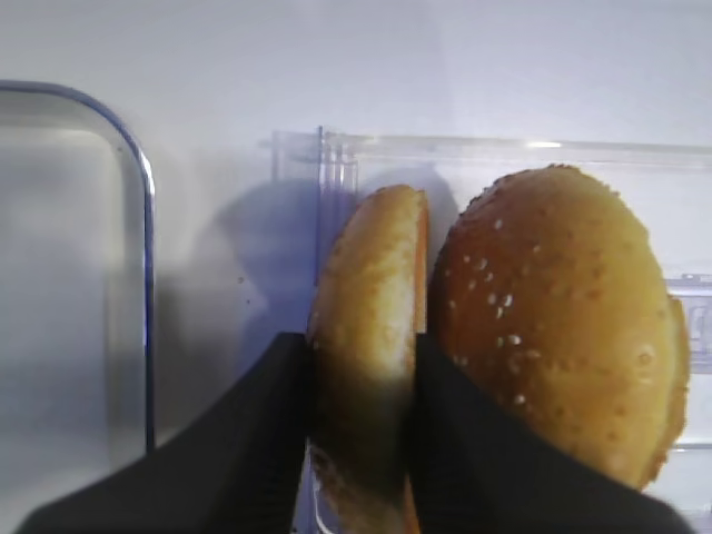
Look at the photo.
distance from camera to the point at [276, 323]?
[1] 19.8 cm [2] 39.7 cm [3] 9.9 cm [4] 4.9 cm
1
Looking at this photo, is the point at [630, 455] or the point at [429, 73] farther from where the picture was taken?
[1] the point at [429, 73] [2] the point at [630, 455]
1
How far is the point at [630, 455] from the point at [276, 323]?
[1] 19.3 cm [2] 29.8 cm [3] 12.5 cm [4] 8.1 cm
3
